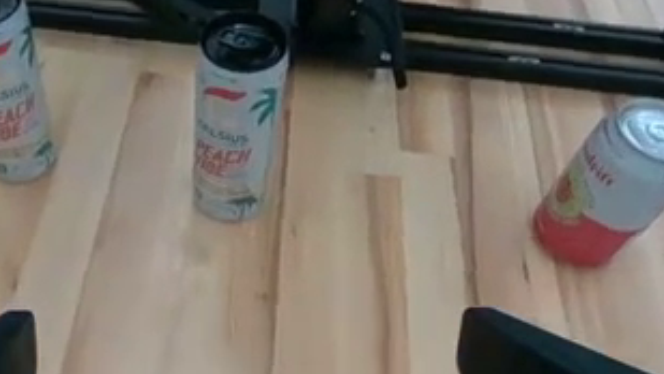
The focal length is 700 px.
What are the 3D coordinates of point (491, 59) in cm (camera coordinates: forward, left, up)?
(67.3, -13.8, 11.5)

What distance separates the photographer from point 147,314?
0.46 meters

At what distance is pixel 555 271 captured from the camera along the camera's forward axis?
21.87 inches

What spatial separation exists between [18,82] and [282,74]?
17.6 centimetres

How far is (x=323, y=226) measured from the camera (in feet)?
1.77

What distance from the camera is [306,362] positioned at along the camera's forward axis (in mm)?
468

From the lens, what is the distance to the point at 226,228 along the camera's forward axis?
52.1 centimetres

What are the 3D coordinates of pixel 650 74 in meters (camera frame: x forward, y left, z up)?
(0.697, -0.279, 0.100)

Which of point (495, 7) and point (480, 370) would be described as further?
point (495, 7)

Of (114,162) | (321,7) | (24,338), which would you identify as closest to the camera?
(24,338)

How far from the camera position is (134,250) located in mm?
492

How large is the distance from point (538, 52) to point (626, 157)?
0.24 metres

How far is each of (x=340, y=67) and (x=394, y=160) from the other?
11.3 centimetres

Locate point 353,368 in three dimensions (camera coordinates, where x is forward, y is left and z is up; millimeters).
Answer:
(473, -13, -122)

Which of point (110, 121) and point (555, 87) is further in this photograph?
point (555, 87)

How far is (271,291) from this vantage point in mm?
496

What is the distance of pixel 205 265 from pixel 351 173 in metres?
0.15

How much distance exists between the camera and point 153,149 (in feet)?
1.82

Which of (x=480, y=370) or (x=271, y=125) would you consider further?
(x=271, y=125)

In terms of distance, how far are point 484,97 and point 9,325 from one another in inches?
23.84

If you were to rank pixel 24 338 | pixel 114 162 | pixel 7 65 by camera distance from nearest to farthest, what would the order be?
pixel 24 338, pixel 7 65, pixel 114 162

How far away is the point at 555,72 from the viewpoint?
0.68 metres

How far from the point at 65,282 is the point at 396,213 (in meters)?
0.26
